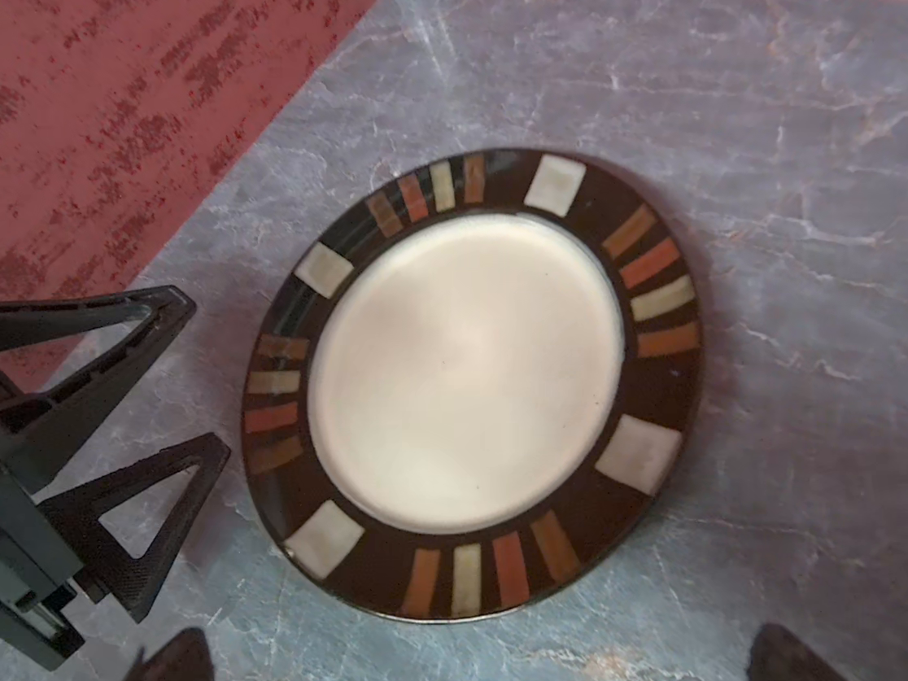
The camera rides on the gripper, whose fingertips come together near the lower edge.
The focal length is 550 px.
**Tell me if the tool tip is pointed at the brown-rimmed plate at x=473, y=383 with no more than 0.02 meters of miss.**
No

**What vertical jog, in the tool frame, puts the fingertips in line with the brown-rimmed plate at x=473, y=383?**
Down: 0.035 meters

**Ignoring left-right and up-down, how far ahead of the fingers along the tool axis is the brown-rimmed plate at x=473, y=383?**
0.156 meters

